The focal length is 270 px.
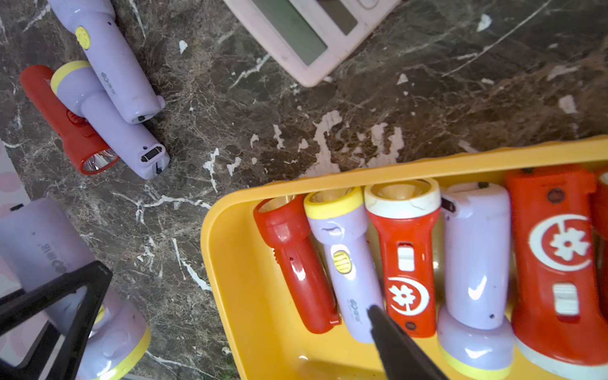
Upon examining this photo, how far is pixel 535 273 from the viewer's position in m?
0.17

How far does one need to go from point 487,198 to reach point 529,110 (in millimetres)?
61

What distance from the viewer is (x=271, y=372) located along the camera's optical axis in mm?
259

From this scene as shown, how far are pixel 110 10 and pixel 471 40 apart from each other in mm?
293

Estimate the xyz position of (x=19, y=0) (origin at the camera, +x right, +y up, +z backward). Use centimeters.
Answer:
(-34.2, 21.3, -28.3)

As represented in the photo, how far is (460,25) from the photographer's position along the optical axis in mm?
175

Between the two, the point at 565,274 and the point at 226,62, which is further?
the point at 226,62

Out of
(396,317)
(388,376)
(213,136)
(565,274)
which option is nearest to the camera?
(388,376)

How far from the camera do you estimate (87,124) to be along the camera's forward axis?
25.6 centimetres

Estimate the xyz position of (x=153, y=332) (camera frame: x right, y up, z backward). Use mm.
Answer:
(-220, -193, -377)

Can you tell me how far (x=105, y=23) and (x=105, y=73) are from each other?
1.67 inches

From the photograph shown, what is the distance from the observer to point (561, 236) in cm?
16.1

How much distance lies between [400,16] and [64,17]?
0.909 ft

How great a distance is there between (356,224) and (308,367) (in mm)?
175

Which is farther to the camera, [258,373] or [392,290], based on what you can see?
[258,373]

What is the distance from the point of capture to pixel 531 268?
17.3 cm

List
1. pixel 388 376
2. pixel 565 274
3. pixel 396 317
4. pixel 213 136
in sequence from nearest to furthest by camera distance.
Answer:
pixel 388 376, pixel 565 274, pixel 396 317, pixel 213 136

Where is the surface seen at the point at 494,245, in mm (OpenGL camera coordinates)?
(115, -31, -175)

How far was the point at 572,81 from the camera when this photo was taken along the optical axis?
0.17 metres

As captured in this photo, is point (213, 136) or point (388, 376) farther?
point (213, 136)

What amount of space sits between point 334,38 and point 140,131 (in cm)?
19.5

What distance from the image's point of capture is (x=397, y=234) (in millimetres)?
184

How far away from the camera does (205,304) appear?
1.067 ft
